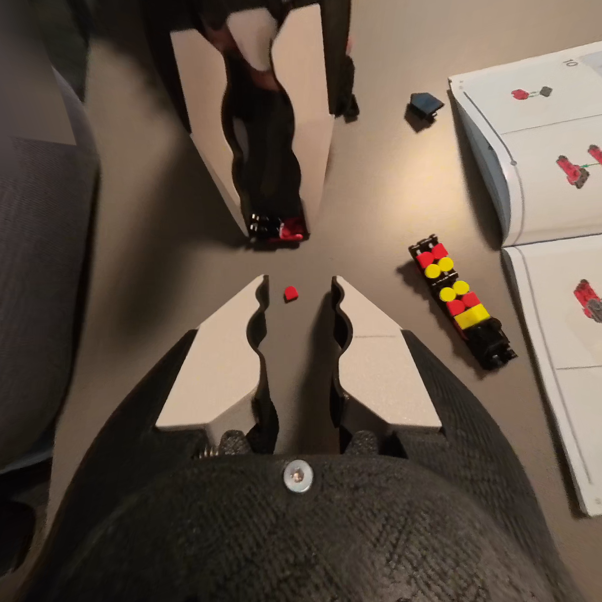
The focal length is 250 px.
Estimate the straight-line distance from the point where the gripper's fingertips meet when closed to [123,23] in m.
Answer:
0.330

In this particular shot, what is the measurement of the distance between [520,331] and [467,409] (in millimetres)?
108

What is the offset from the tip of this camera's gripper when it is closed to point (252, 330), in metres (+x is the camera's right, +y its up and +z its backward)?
(-0.019, -0.025, 0.054)

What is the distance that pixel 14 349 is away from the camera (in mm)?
138

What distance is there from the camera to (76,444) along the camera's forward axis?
0.539ft

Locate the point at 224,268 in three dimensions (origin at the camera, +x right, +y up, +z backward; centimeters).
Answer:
(-5.3, 2.3, -17.6)

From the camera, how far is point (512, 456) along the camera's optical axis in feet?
0.186

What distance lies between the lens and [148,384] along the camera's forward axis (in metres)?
0.074

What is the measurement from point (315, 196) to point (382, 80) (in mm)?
121

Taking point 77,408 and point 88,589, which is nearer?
point 88,589

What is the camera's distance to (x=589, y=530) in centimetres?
11.7

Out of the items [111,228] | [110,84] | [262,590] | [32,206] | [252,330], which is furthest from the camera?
[110,84]

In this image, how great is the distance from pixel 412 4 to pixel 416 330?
0.854 feet

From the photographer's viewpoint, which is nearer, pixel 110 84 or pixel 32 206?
pixel 32 206

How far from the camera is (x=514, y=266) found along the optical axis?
0.144 metres

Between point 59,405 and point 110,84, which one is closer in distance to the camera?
point 59,405

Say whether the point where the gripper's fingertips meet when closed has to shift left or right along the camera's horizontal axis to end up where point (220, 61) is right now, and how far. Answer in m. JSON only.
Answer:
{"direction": "left", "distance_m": 0.039}

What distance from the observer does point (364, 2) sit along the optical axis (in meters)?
0.209

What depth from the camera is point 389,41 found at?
7.76 inches

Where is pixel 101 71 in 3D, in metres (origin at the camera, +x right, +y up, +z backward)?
(-0.190, 0.218, -0.241)

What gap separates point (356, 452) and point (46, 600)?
56 millimetres

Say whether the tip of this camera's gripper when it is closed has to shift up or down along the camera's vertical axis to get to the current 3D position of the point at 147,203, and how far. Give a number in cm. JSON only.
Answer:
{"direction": "up", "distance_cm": 6.4}

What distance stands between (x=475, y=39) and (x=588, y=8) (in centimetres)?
7.4

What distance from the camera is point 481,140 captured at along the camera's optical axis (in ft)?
0.520

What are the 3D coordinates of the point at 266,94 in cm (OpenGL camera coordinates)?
(-2.8, 16.7, -20.4)

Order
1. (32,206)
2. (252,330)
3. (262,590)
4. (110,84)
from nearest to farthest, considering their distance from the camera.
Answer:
(262,590)
(252,330)
(32,206)
(110,84)

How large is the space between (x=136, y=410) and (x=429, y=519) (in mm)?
70
